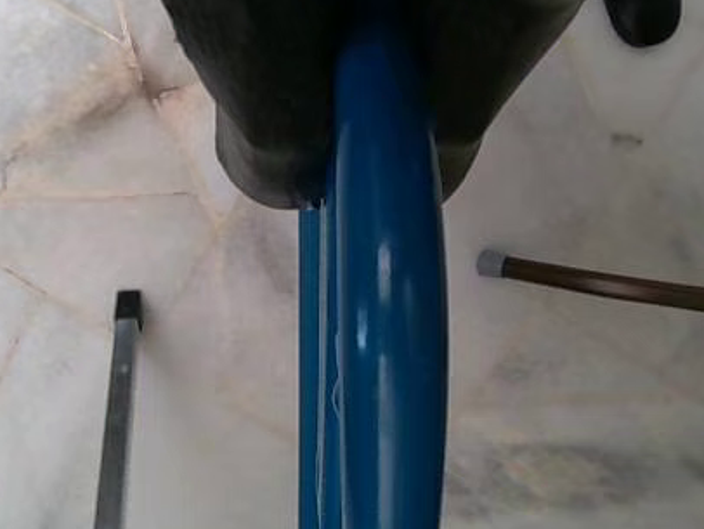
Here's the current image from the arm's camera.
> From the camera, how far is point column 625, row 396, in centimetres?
approximately 68.2 cm
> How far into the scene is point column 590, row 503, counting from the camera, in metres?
approximately 0.693 m
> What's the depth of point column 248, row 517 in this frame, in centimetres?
approximately 65.3 cm
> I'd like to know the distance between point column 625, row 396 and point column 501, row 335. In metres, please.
approximately 0.142 m
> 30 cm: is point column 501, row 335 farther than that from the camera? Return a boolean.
true
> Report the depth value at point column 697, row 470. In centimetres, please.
approximately 70.1 cm
